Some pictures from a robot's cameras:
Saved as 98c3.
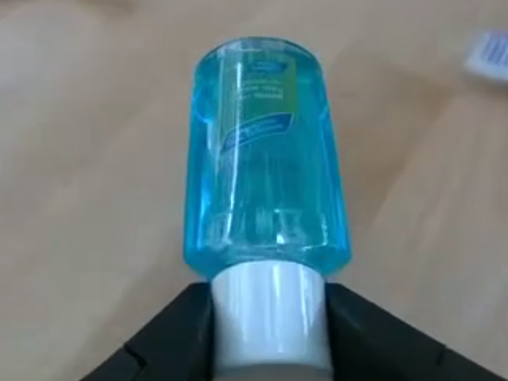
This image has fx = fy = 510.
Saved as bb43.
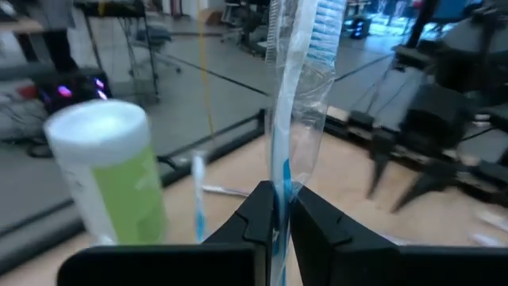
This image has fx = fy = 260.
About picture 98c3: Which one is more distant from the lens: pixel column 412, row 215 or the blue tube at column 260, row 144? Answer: Pixel column 412, row 215
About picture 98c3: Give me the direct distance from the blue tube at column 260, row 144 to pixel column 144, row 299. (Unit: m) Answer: 0.066 m
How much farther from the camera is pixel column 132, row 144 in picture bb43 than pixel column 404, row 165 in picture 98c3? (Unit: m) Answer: 0.112 m
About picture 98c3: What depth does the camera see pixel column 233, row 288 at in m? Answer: 0.094 m
